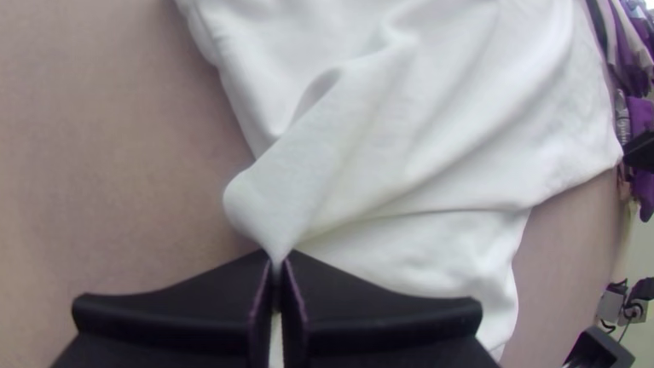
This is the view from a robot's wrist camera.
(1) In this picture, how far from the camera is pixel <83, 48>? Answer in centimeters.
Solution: 9.7
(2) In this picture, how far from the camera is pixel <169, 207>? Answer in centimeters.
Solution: 11.8
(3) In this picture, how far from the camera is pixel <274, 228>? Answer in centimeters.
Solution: 10.8
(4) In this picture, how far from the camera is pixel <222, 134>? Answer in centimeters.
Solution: 12.4
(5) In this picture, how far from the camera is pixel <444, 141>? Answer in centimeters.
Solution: 15.5
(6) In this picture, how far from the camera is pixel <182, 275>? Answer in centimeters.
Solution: 12.1
